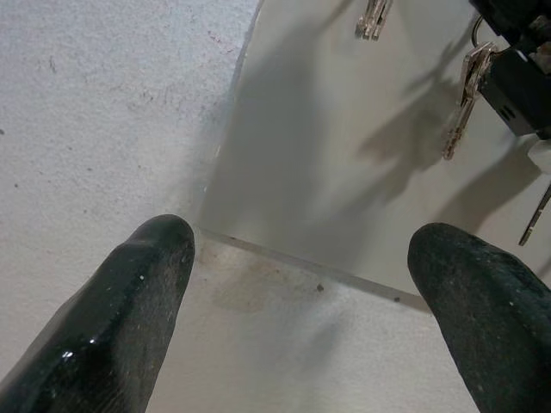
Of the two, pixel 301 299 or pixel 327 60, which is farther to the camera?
pixel 301 299

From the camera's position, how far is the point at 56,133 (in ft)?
0.629

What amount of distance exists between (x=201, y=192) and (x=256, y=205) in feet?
0.106

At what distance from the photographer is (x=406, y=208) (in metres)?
0.202

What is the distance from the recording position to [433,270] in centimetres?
8.9

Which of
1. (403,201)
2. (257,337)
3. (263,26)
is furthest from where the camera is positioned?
(257,337)

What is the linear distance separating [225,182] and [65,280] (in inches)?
5.00

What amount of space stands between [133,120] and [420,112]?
6.06 inches

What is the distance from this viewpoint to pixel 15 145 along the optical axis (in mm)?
194

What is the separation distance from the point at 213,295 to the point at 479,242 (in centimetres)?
17.9

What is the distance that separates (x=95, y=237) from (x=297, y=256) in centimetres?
12.5

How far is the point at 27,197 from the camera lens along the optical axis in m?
0.205

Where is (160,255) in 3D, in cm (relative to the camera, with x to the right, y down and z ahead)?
(-2.6, 1.1, 7.5)

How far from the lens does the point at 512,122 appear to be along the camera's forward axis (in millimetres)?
122

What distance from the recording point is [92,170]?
0.653ft

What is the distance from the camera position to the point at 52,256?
21.9 cm

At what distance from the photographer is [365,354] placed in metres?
0.243

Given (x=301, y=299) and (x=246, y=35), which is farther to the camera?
(x=301, y=299)

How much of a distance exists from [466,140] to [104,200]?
0.680 ft

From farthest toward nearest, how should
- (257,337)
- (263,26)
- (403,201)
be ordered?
(257,337) > (403,201) > (263,26)

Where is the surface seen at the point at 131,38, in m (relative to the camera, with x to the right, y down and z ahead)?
(-0.076, -0.085, 0.175)

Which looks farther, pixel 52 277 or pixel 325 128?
pixel 52 277

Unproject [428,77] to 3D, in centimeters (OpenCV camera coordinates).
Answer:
(7.5, -6.5, 17.7)
